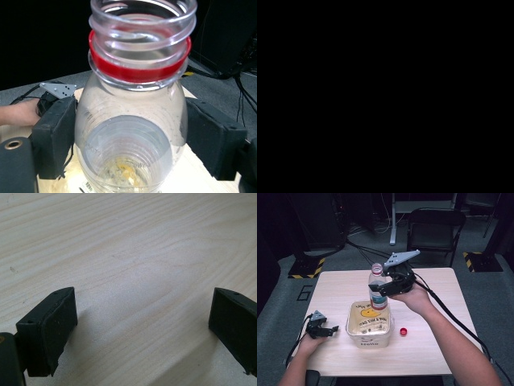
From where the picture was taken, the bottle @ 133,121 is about 7.0 cm away.
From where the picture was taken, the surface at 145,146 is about 7.4 cm away.
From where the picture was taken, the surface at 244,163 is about 6.8 cm away.
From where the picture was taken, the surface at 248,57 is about 176.8 cm away.
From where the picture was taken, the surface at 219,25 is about 160.9 cm away.
